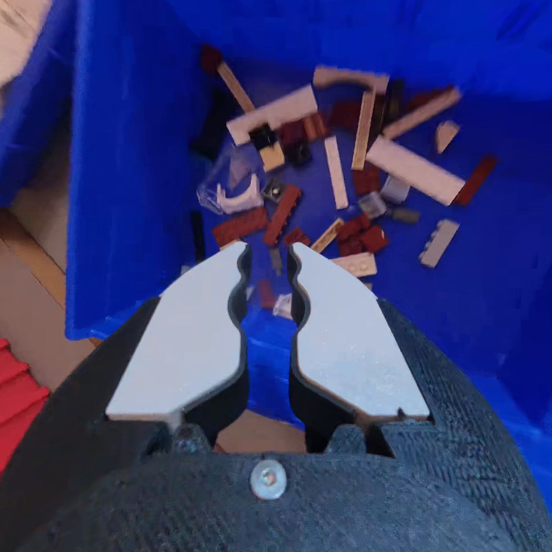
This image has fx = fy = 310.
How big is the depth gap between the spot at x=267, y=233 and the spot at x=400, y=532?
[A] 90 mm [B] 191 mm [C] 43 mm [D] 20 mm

B

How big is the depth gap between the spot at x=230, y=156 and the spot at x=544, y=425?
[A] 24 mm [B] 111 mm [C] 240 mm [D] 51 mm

D

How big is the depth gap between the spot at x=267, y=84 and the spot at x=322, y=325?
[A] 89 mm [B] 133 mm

B

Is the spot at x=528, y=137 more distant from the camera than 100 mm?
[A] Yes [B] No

A

